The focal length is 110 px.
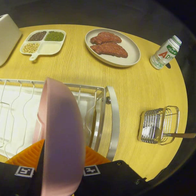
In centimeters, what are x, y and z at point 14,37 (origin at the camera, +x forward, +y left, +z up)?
(24.5, 28.9, 28.5)

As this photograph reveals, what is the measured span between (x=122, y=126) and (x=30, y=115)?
0.242 m

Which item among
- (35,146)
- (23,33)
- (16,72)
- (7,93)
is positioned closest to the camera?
(35,146)

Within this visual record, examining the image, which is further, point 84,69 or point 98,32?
point 98,32

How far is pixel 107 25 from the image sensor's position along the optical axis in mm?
391

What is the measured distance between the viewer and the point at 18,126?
20.4 cm

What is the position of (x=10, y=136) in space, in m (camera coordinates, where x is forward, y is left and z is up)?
(0.186, 0.213, -0.122)

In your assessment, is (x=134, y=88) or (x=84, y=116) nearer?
(x=84, y=116)

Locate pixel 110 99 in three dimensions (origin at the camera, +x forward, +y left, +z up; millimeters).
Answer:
(162, -20, -3)

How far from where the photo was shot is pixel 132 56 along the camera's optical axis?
34.3cm

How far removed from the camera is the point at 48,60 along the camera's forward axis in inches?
11.30

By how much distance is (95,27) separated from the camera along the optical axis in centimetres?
38.7

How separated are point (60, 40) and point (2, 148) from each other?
44.9 cm

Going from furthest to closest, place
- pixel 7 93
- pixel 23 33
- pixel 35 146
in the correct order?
pixel 23 33 > pixel 7 93 > pixel 35 146

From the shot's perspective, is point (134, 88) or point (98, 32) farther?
point (98, 32)

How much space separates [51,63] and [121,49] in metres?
0.245

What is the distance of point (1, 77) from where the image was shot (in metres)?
0.238

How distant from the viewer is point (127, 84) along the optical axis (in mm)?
311

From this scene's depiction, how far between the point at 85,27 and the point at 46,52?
0.808 feet

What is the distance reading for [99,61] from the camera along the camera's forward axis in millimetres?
318

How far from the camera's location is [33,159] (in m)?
0.068

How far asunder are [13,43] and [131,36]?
519 millimetres

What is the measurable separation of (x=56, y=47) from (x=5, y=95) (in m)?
0.244
